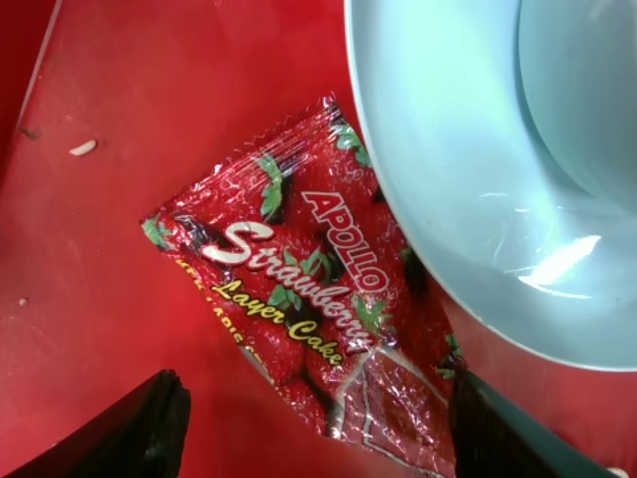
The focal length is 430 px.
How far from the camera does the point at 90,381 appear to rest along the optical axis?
0.369 ft

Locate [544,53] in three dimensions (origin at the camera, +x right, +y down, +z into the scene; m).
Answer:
(0.057, -0.046, 0.107)

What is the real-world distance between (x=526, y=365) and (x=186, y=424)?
0.109 meters

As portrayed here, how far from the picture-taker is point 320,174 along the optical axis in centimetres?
10.8

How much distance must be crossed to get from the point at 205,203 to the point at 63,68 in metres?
0.044

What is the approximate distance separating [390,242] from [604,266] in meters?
0.075

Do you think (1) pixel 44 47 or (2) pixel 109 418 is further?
(1) pixel 44 47

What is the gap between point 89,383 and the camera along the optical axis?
0.113 m

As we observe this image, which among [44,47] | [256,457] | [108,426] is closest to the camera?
[108,426]

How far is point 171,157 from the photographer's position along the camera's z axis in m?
0.107

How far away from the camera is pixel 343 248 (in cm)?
11.4

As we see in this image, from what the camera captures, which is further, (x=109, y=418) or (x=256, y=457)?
(x=256, y=457)

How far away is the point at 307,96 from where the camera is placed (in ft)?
0.366

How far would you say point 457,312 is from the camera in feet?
0.436

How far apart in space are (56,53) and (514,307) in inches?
5.37

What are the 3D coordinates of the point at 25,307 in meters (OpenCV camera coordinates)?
(-0.073, 0.017, 0.106)

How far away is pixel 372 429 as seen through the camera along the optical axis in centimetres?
12.4

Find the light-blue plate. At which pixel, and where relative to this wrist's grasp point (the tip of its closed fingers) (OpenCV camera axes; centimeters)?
(465, 199), offset (4.2, -4.5, 2.7)
